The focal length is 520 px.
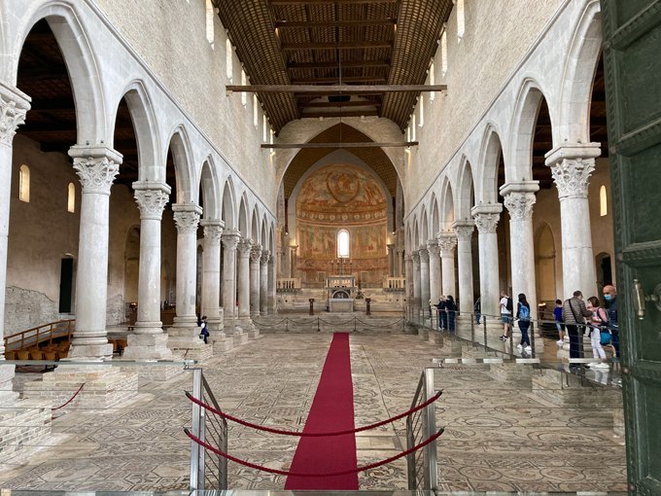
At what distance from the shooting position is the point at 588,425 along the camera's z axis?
689 centimetres

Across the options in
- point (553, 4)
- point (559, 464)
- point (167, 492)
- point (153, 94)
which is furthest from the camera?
point (153, 94)

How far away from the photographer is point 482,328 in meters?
15.9

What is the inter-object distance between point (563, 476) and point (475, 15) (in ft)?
48.5

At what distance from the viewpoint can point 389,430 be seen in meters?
7.02

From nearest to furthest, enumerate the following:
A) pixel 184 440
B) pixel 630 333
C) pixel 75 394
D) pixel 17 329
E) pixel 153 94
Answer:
pixel 630 333
pixel 184 440
pixel 75 394
pixel 153 94
pixel 17 329

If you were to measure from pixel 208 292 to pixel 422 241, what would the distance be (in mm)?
13517

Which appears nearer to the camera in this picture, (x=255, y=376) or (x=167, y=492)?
(x=167, y=492)

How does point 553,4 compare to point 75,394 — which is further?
point 553,4

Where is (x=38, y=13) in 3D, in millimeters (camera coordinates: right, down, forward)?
(-4425, -3556, 7883)

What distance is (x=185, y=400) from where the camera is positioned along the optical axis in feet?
29.9

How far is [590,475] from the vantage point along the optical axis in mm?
5004

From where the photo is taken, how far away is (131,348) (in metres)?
11.9

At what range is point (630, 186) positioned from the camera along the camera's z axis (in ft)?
8.65

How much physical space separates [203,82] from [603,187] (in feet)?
54.0

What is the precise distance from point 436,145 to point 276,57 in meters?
8.51

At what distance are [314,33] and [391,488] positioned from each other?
21747mm

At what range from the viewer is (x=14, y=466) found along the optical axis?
5.60 metres

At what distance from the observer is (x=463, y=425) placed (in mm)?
7020

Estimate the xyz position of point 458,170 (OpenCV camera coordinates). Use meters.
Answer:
(4.68, -2.83, 19.06)

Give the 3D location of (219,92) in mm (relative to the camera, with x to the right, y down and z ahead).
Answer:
(-4104, -5717, 19188)

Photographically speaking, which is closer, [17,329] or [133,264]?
[17,329]

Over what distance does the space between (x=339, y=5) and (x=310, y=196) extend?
2591 centimetres
